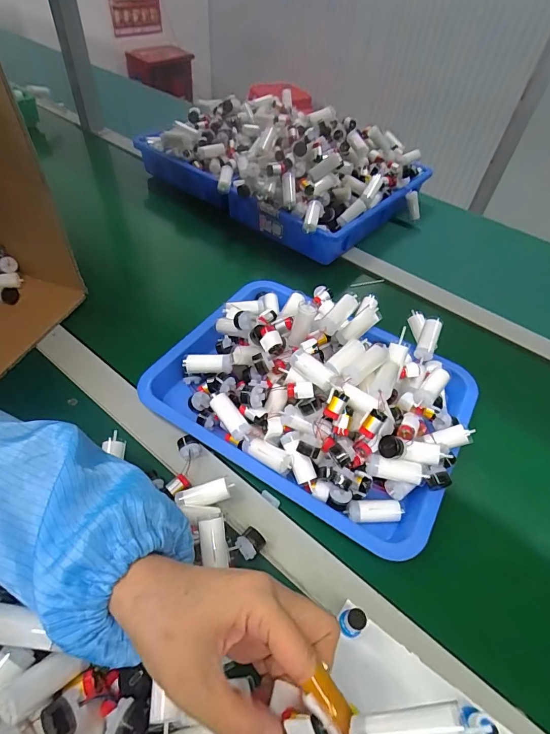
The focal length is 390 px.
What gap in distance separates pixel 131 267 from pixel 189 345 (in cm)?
73.0

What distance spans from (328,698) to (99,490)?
183 mm

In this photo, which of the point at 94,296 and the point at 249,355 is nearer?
the point at 249,355

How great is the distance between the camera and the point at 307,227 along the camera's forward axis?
0.575 metres

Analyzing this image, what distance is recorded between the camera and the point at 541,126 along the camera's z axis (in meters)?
1.690

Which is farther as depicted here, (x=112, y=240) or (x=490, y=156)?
(x=490, y=156)

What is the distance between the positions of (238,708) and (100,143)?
1121mm

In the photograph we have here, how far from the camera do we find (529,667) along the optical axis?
0.319m

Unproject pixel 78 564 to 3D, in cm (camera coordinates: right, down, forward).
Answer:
(-11.0, 11.0, 21.8)

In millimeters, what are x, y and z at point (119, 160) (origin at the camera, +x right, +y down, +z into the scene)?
(-380, -504, 954)

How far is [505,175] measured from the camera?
182.0 cm

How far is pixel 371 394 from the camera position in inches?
14.75

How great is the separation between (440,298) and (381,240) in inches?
7.27

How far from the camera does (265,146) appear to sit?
25.73 inches

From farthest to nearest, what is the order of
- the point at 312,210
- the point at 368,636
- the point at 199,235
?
the point at 199,235 > the point at 312,210 > the point at 368,636

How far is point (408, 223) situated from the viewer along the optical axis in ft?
2.396

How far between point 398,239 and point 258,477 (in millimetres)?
539

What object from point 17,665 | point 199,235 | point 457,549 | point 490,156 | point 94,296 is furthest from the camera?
point 490,156

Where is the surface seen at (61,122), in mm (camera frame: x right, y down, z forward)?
(-545, -624, 999)

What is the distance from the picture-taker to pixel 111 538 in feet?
0.764

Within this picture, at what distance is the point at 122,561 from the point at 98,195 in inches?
37.74

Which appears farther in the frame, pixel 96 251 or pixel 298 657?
pixel 96 251

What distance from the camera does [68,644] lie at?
0.218 meters
